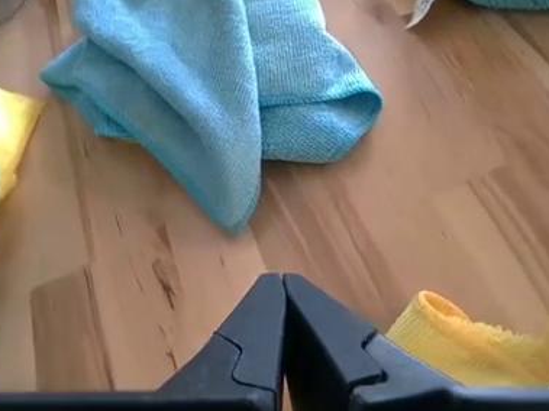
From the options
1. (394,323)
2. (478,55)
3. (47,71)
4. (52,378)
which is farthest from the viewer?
(47,71)

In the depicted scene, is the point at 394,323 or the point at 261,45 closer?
the point at 394,323

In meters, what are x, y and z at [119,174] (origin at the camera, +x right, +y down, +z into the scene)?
(-0.096, -0.019, 0.285)

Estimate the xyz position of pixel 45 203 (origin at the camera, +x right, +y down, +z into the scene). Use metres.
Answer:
(-0.145, -0.001, 0.288)

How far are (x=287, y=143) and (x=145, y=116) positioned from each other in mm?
77

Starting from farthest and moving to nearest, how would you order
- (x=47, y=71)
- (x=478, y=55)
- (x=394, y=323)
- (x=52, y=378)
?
(x=47, y=71)
(x=478, y=55)
(x=52, y=378)
(x=394, y=323)

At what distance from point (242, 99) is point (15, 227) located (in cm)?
17.0

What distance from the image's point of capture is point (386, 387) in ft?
0.193

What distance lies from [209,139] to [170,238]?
0.063 m

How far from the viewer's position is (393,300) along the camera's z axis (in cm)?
21.4

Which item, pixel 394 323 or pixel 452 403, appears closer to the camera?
pixel 452 403

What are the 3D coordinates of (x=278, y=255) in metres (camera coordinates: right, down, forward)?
(0.002, 0.025, 0.236)

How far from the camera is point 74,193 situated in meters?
0.287

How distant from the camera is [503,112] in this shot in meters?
0.247

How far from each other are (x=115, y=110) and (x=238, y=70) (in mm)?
74

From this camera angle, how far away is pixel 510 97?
0.249 meters

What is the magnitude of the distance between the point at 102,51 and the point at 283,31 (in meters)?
0.106

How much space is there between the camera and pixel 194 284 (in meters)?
0.238

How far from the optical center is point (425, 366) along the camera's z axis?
6.6 centimetres

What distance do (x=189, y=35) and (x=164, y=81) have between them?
34 millimetres

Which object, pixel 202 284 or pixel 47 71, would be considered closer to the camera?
pixel 202 284

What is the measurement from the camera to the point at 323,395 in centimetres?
7.1

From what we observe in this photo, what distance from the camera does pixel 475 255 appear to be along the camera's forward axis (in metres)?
0.215
